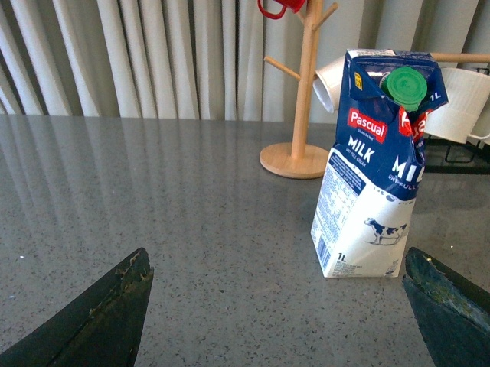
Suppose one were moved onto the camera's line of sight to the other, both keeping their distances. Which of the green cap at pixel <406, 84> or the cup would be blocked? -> the cup
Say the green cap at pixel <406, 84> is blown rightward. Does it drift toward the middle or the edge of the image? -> the edge
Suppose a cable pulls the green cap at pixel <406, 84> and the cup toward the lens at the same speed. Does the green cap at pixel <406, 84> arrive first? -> yes
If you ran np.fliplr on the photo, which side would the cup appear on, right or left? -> left
